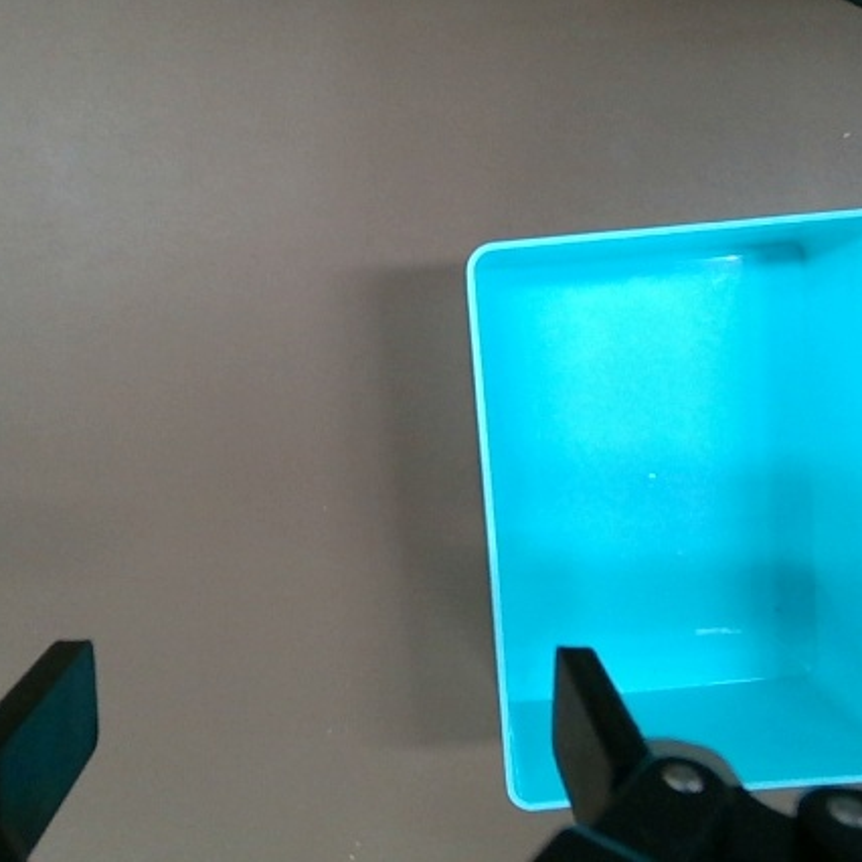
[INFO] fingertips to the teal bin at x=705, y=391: 16.4 inches.
